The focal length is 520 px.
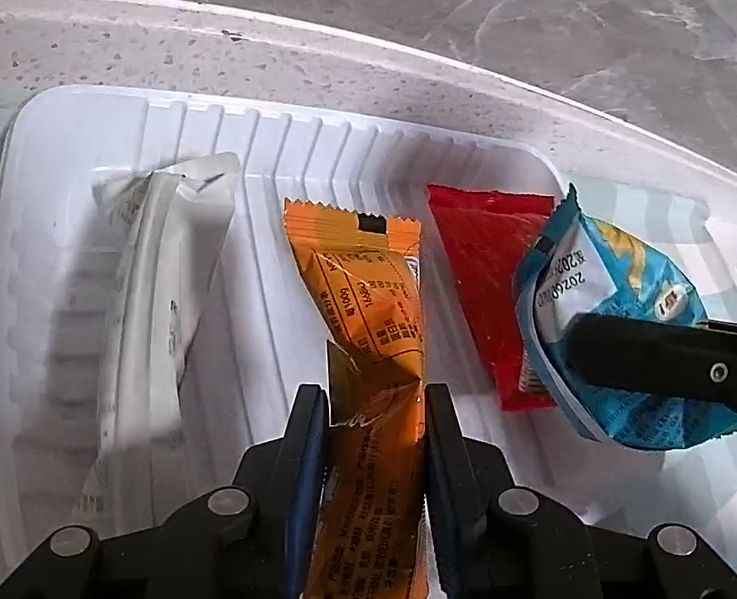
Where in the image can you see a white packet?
[168, 286]

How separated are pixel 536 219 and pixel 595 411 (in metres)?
0.126

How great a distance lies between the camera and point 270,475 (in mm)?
89

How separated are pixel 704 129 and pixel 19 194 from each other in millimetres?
457

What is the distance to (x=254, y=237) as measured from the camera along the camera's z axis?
208 mm

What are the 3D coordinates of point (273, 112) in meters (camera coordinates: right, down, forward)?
(-0.039, -0.076, 0.204)

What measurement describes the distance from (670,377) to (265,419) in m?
0.129

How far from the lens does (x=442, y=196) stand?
0.782 feet

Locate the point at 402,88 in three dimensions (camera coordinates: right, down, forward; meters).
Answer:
(0.015, -0.096, 0.228)

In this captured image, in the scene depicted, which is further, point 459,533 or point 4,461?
point 4,461

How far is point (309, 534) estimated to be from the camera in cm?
8.6

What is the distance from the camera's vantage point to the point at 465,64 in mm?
241

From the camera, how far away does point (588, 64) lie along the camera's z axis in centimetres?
25.8

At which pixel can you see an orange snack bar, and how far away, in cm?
[367,464], 10.5 cm

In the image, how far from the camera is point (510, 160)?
0.277 metres

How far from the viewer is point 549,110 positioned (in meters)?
0.272

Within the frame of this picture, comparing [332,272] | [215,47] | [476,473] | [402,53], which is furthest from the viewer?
[402,53]

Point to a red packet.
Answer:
[494, 277]

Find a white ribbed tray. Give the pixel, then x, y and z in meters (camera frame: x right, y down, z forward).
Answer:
(66, 125), at (-0.109, -0.061, 0.160)

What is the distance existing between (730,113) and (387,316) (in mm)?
401

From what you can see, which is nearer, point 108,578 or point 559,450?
point 108,578
